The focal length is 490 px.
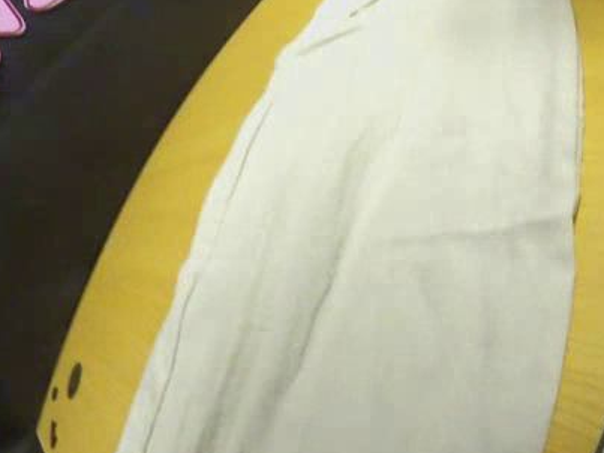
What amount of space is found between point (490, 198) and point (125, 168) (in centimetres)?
65.9

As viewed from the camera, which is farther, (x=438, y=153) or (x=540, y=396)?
(x=438, y=153)

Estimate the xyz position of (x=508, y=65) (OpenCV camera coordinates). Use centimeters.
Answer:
(13.8, -13.7, 30.0)

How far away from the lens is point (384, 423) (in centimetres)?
20.7

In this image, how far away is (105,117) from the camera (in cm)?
72.3

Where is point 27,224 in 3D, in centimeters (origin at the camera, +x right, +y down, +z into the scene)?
(-41.6, -3.0, 65.5)

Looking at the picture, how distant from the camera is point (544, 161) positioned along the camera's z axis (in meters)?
0.234

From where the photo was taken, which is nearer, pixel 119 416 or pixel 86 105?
pixel 119 416

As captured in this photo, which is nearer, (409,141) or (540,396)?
(540,396)

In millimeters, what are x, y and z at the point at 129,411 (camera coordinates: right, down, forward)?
(-175, 198, 418)

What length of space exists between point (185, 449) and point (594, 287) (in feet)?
0.928

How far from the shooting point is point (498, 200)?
0.787ft

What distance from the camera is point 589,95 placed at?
23.9cm

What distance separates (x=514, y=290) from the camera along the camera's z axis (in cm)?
20.3

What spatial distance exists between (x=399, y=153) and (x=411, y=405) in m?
0.194

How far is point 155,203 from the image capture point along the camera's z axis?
2.180 feet

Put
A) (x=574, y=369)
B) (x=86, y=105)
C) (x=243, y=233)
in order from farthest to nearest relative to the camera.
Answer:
(x=86, y=105), (x=243, y=233), (x=574, y=369)

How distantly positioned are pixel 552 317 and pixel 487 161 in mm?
116

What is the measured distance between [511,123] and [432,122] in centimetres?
6.4

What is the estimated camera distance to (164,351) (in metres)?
0.408

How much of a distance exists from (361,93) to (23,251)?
0.556 metres

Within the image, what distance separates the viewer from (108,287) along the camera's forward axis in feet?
2.133

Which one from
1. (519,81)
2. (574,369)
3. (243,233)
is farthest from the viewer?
(243,233)
